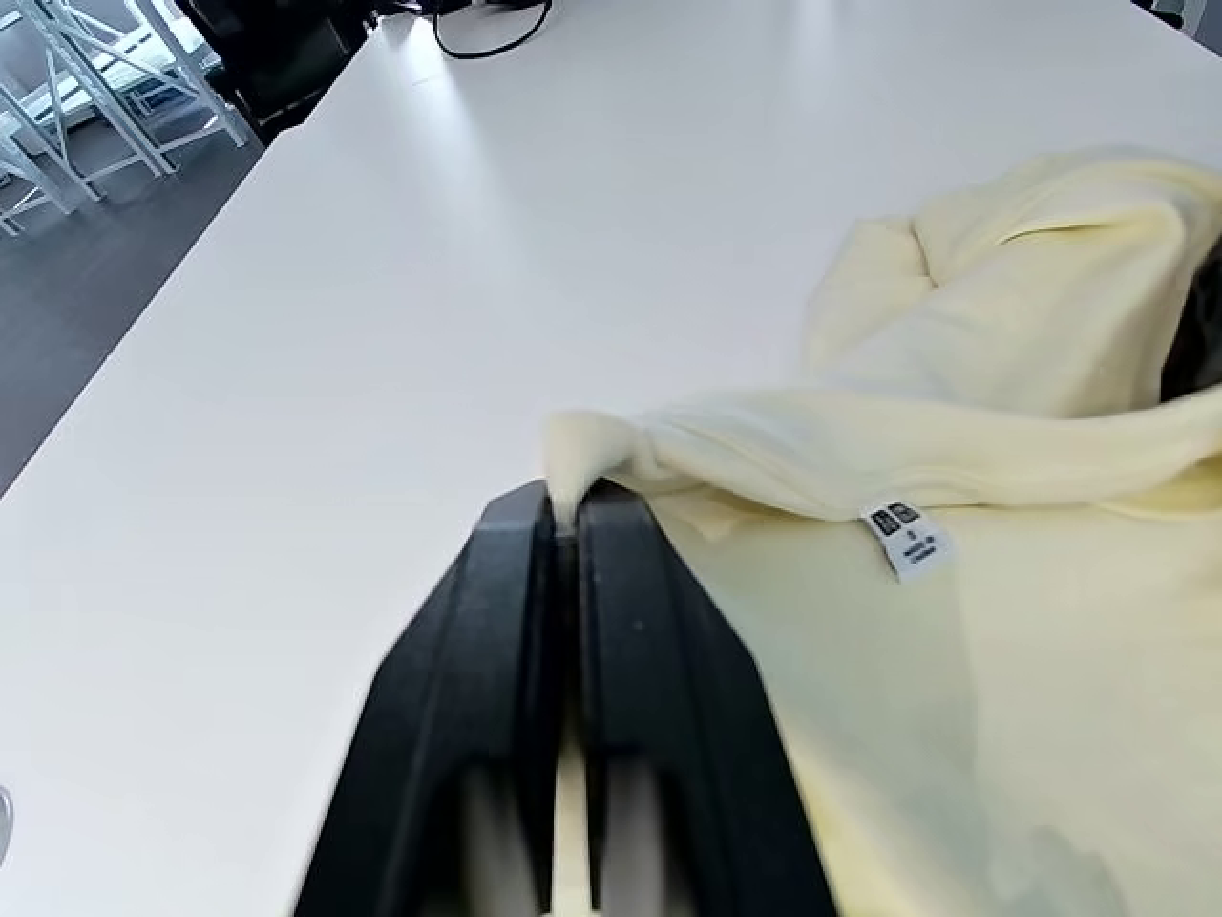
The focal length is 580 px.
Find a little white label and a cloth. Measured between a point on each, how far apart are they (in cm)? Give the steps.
Little white label: at (913, 543), depth ≈ 17.7 cm
Cloth: at (999, 721), depth ≈ 14.9 cm
Difference across the image ≈ 4.3 cm
Depth difference = 17.7 - 14.9 = 2.8 cm
Straight-line distance = √(difference across the image² + depth difference²) = √(4.3² + 2.8²) = 5.1 cm
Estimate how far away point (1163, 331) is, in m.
0.193
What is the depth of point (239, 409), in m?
0.378
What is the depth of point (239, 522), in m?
0.303
